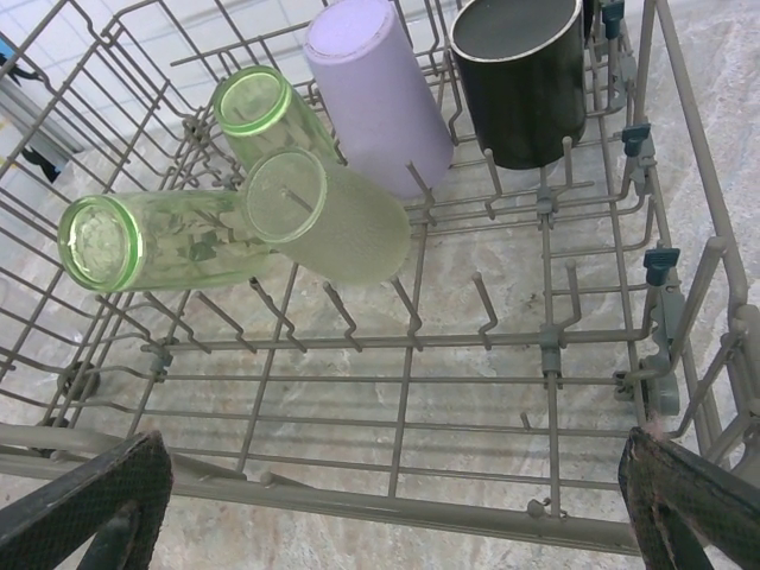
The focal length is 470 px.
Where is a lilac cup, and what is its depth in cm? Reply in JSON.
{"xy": [380, 89], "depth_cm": 28.7}
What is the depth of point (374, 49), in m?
0.268
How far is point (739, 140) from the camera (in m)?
0.343
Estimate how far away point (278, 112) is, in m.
0.349
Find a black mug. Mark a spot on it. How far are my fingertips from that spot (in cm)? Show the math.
Where the fingertips would meet: at (394, 455), depth ~ 9.5 cm
Black mug: at (523, 83), depth ~ 27.7 cm
Forward = object depth - fingertip depth = 27.7 - 9.5 = 18.2 cm
Right of the fingertips ~ 8.1 cm
Down from the fingertips ~ -15.6 cm
Distance = sqrt(forward**2 + right**2 + down**2) = sqrt(18.2**2 + 8.1**2 + (-15.6)**2) = 25.3 cm
